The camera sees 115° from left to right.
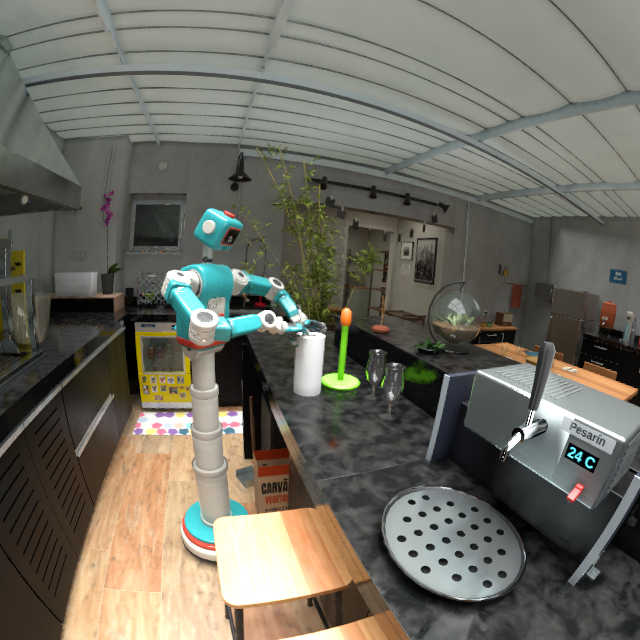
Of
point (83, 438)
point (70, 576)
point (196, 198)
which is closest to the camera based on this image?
point (70, 576)

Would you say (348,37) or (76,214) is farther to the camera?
(76,214)

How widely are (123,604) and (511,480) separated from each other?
5.133ft

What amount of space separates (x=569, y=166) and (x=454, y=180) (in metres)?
1.510

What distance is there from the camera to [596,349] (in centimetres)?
298.8

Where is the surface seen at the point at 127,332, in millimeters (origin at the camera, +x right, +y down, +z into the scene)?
(-1891, 123, 2734)

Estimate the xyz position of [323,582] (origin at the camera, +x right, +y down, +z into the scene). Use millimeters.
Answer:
(8, 605, 559)

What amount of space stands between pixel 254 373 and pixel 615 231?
5.004 m

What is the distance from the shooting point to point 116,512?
1.335 m

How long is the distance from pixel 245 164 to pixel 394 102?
1.762 metres

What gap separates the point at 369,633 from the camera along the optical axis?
417mm

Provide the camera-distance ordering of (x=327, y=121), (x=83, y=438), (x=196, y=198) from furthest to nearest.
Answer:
1. (x=196, y=198)
2. (x=327, y=121)
3. (x=83, y=438)

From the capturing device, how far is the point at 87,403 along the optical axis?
1.480m

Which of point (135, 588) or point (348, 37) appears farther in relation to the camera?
point (348, 37)

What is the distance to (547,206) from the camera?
11.737 ft

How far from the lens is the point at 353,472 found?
678 mm

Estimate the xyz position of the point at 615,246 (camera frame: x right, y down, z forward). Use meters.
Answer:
(4.195, -1.043, 3.048)

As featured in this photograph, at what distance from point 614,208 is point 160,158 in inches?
213.12

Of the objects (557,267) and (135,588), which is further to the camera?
(557,267)

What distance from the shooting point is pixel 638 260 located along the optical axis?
270.7 centimetres

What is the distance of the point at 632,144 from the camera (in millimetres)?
1220

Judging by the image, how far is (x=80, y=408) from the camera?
1.370m

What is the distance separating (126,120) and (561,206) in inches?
206.73
